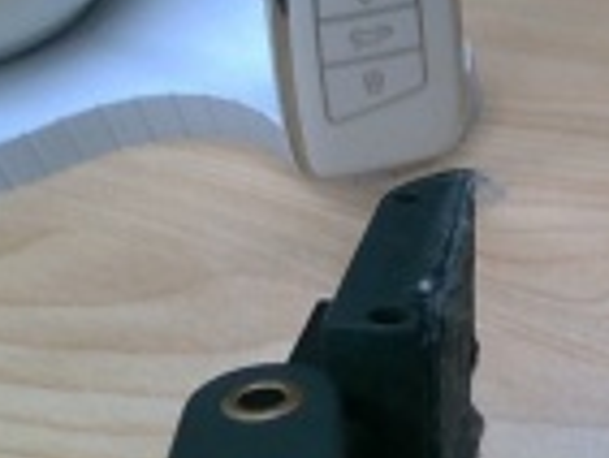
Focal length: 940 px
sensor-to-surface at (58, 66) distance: 30 centimeters
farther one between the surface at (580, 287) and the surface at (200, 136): the surface at (200, 136)
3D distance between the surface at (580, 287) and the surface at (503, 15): 12 centimeters
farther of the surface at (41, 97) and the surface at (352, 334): the surface at (41, 97)
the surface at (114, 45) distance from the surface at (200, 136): 5 centimeters
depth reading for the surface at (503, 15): 29 centimeters
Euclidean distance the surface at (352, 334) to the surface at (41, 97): 23 centimeters
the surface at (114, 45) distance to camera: 30 centimeters
